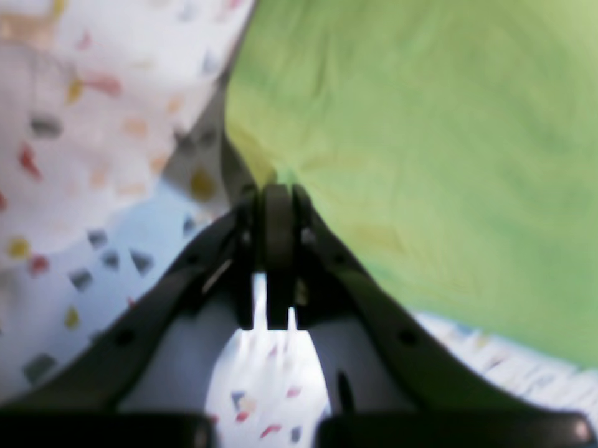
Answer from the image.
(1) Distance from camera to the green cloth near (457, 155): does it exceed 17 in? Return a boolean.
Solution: False
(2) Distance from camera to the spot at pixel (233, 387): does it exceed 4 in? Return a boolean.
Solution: True
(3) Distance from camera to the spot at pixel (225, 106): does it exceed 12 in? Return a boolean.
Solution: False
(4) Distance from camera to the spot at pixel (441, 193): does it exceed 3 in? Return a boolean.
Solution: True
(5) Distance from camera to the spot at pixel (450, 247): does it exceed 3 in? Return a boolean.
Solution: True
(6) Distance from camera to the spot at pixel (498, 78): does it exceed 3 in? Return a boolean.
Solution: True
